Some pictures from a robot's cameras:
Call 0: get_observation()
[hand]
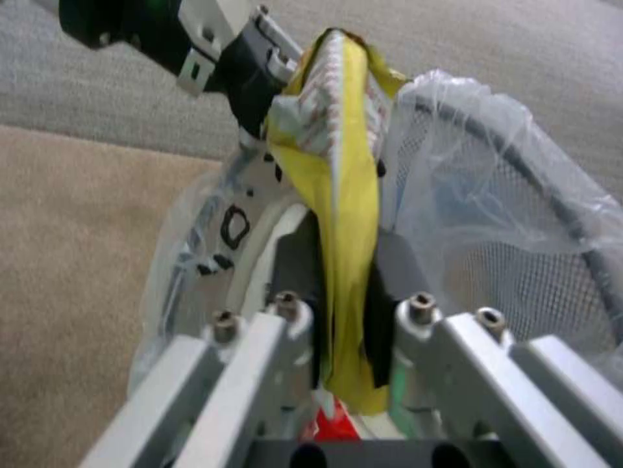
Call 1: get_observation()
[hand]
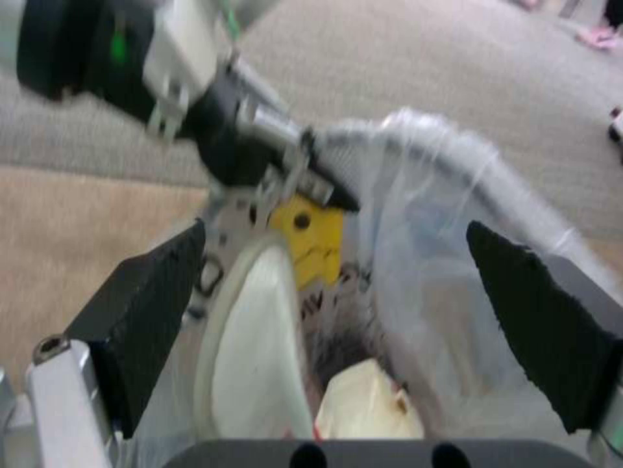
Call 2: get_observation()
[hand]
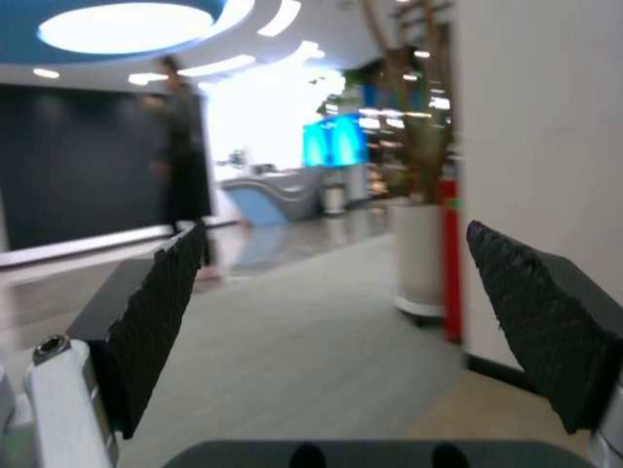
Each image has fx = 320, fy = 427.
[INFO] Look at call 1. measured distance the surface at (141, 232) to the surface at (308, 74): 0.748 metres.
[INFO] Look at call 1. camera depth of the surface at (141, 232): 0.572 metres.
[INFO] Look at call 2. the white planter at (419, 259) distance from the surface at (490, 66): 0.724 metres.
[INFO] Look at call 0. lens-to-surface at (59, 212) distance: 0.522 metres.
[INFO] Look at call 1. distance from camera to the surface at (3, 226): 0.523 metres.
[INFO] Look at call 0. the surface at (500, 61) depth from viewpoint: 1.304 metres.
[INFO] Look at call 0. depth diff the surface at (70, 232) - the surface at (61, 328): 0.078 metres.
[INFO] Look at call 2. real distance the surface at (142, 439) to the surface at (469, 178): 1.387 metres.
